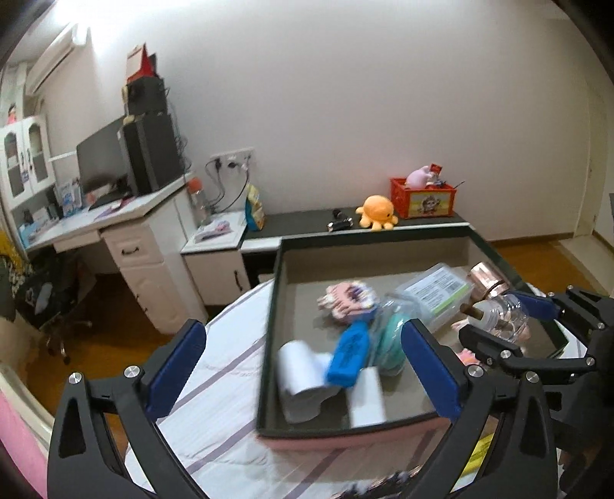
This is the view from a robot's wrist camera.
Operator: Please report the distance between the lens and the point at (x=309, y=122). (in centimetres) Just the number.
Robot: 107.0
Operator: How much distance separates the camera from the point at (x=365, y=307) (centimetres)? Just the number.
Robot: 22.6
Operator: Guess how far the dark-rimmed box seen at (x=271, y=345) is from the lens. (in centimetres) Just the number.
Robot: 17.3
Operator: Determine whether the white striped cloth seen at (x=215, y=414) or the round table seen at (x=226, y=387) is closer to the camera.
Robot: white striped cloth
Operator: How far is the point at (x=115, y=361) from where the picture was taken (centimetres)? Just the number.
Robot: 94.5
Operator: Is it the point at (x=366, y=209) or the point at (x=436, y=379) that's closer to the camera?
Robot: point at (x=436, y=379)
Operator: camera to the point at (x=208, y=251) distance pls
(in centimetres) Just the number.
Robot: 100.9
